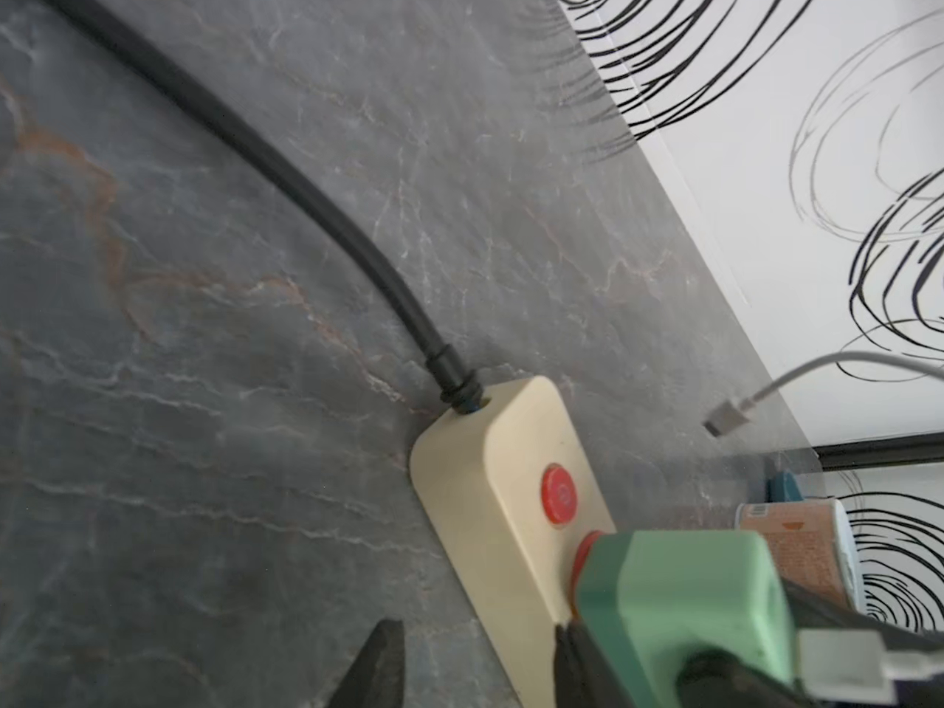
Prompt: How much left-right adjustment before the fingers are lined up with the green charger block? [cm] Reply in plain English.
Response: I'd say 4.5 cm to the right.

Prompt: Determine the vertical component, in the gripper camera image, of the cream power strip's offset from the gripper's pointing line. [cm] Reply in plain English.
Response: A correction of 0.6 cm up.

Prompt: For the cream power strip, what's the left/right correction for the gripper? [cm] Reply in plain English.
Response: I'd say 0.4 cm to the right.

Prompt: How far past the fingertips, in the pointing direction, is the green charger block? [cm] Reply in plain English.
Response: About 1.7 cm.

